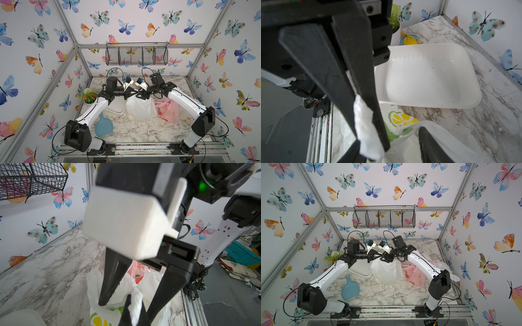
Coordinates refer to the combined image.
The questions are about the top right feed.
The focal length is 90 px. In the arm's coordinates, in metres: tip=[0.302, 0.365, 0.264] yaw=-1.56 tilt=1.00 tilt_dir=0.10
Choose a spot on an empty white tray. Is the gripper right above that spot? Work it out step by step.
Empty white tray: pixel (430, 78)
Going straight down, the gripper lands at: (401, 136)
Offset right in the picture ≈ 0.128 m
Offset up in the picture ≈ 0.200 m
Picture right, in the arm's axes = (cos(yaw), sin(yaw)) = (cos(-1.56), sin(-1.56)) = (0.011, -1.000)
Picture up, in the arm's axes = (-sin(yaw), cos(yaw)) = (1.000, 0.011)
Move = offset right × picture right + offset up × picture up = 0.128 × (0.011, -1.000) + 0.200 × (1.000, 0.011) = (0.201, -0.126) m
Target = tip + move = (0.302, 0.365) + (0.201, -0.126) = (0.503, 0.239) m
Length of the move = √(0.201² + (-0.126)²) = 0.237 m
Lined up (within 0.02 m)? 0.237 ≥ 0.02, so no
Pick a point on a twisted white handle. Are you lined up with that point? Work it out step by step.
Twisted white handle: pixel (365, 127)
Going straight down, the gripper lands at: (401, 136)
Offset right in the picture ≈ -0.011 m
Offset up in the picture ≈ 0.001 m
Picture right, in the arm's axes = (cos(yaw), sin(yaw)) = (cos(-1.56), sin(-1.56)) = (0.011, -1.000)
Picture up, in the arm's axes = (-sin(yaw), cos(yaw)) = (1.000, 0.011)
Move = offset right × picture right + offset up × picture up = -0.011 × (0.011, -1.000) + 0.001 × (1.000, 0.011) = (0.001, 0.011) m
Target = tip + move = (0.302, 0.365) + (0.001, 0.011) = (0.303, 0.376) m
Length of the move = √(0.001² + 0.011²) = 0.011 m
Lined up (within 0.02 m)? 0.011 < 0.02, so yes
